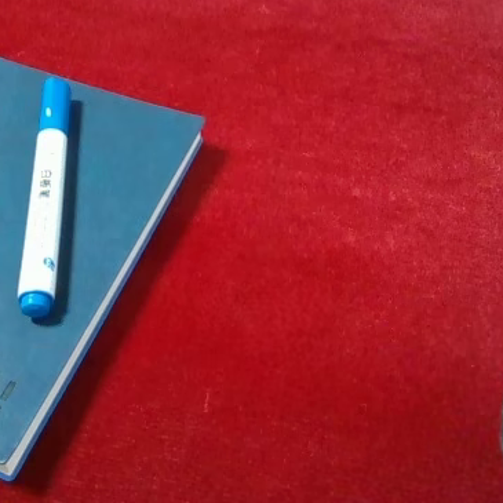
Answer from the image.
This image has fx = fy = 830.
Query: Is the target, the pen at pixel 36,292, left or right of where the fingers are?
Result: Left
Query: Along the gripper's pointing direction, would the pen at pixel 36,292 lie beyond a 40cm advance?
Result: No
